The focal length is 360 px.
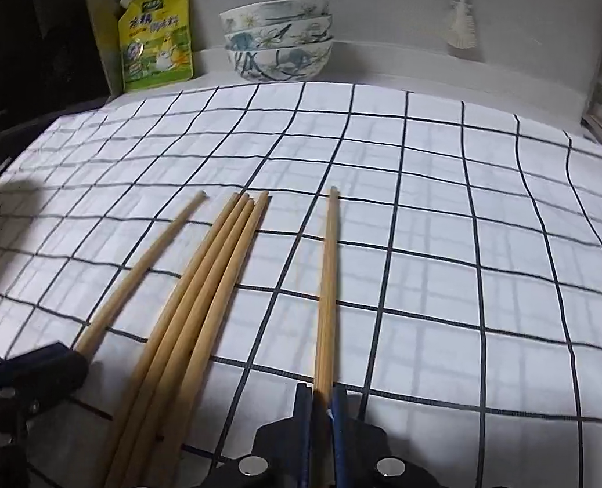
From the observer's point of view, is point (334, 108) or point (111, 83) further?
point (111, 83)

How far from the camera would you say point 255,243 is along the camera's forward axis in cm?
18.4

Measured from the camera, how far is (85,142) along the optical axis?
0.333 meters

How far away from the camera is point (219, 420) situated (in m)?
0.116

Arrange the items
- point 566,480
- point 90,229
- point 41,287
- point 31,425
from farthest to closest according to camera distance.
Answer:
point 90,229 → point 41,287 → point 31,425 → point 566,480

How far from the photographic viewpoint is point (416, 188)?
0.707 ft

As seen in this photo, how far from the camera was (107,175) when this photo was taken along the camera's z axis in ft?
0.870

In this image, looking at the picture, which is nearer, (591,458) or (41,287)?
(591,458)

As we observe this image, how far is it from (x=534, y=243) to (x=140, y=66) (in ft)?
1.774

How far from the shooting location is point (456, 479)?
93mm

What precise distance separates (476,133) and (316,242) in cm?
17.6

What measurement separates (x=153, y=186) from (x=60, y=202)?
0.312 ft

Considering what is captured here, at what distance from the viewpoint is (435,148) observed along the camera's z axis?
25.5cm

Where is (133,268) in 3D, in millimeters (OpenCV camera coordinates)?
(-91, 10, 179)

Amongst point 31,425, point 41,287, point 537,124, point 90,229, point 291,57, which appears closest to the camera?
point 31,425

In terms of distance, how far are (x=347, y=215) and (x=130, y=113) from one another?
0.971 ft

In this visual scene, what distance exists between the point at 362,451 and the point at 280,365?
5.9cm

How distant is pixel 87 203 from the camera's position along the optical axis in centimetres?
23.9

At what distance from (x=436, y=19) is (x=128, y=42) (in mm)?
430

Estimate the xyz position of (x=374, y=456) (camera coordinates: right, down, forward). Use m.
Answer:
(0.018, 0.053, 0.077)

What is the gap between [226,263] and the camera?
0.171 metres

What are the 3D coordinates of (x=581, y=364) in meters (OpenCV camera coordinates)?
(0.127, 0.047, 0.117)

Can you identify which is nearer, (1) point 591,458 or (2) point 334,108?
(1) point 591,458
